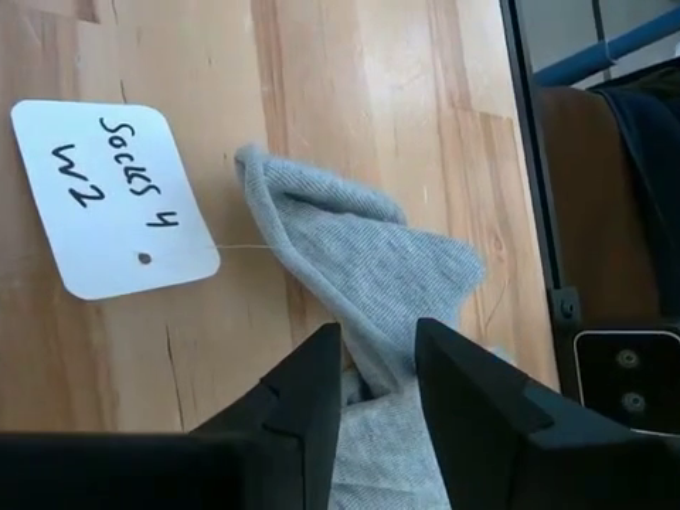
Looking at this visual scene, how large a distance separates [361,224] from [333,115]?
0.055m

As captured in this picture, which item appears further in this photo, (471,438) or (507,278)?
(507,278)

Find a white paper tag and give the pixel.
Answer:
(115, 199)

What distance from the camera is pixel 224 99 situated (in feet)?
0.443

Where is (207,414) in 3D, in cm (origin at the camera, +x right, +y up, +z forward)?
(-3.5, -4.2, 12.1)

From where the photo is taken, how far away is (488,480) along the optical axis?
0.218ft

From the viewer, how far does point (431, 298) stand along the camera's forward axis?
0.399ft

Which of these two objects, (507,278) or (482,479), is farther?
(507,278)

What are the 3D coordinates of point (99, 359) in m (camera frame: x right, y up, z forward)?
(-0.057, -0.025, 0.108)

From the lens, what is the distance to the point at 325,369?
7.6cm

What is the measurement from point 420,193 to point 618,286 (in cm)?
36.8

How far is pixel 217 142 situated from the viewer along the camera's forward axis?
132 mm

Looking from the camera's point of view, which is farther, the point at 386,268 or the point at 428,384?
the point at 386,268

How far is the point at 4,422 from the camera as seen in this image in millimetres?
96

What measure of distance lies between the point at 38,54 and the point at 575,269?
465mm

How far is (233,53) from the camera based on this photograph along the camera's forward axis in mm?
139

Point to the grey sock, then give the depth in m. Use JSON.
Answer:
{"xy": [381, 306], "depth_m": 0.115}

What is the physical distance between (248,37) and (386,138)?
2.34 inches

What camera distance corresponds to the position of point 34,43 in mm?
108
